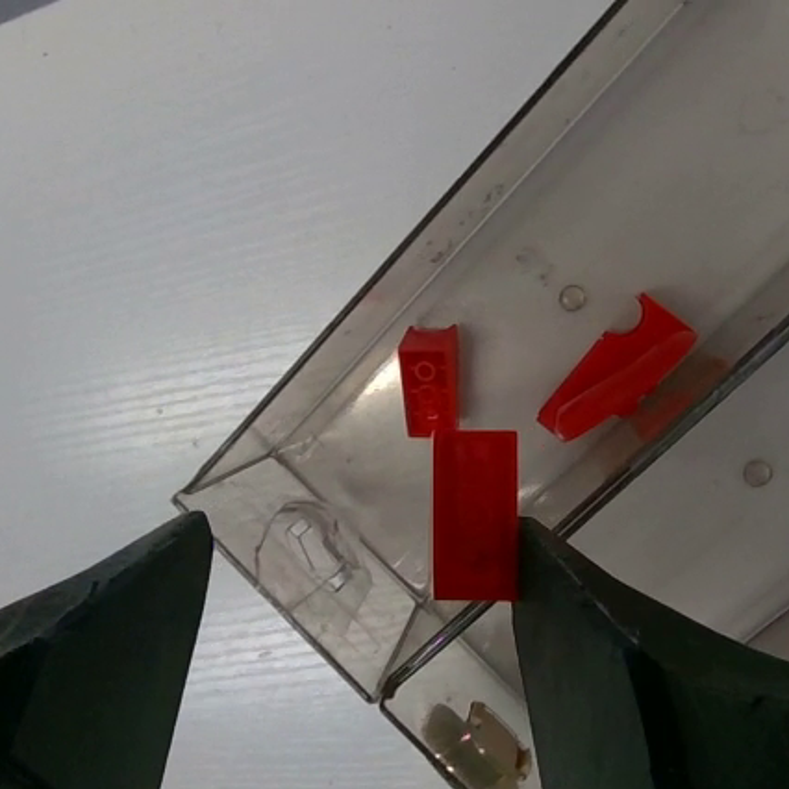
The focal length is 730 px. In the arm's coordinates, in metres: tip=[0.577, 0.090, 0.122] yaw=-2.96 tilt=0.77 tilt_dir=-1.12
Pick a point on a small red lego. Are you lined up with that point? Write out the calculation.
Small red lego: pixel (426, 350)
Where the gripper would land if lowered vertically: (445, 456)
Error right in the picture ≈ -0.003 m
Error up in the picture ≈ 0.036 m
Picture right, in the arm's axes = (cos(yaw), sin(yaw)) = (cos(-2.96), sin(-2.96)) = (-0.984, -0.181)
Picture up, in the arm's axes = (-sin(yaw), cos(yaw)) = (0.181, -0.984)
Move = error right × picture right + error up × picture up = -0.003 × (-0.984, -0.181) + 0.036 × (0.181, -0.984) = (0.009, -0.035) m
Goal = tip + move = (0.577, 0.090) + (0.009, -0.035) = (0.586, 0.055) m
Distance to move = √(0.009² + (-0.035)²) = 0.036 m
Lined up (within 0.02 m)? 0.036 ≥ 0.02, so no
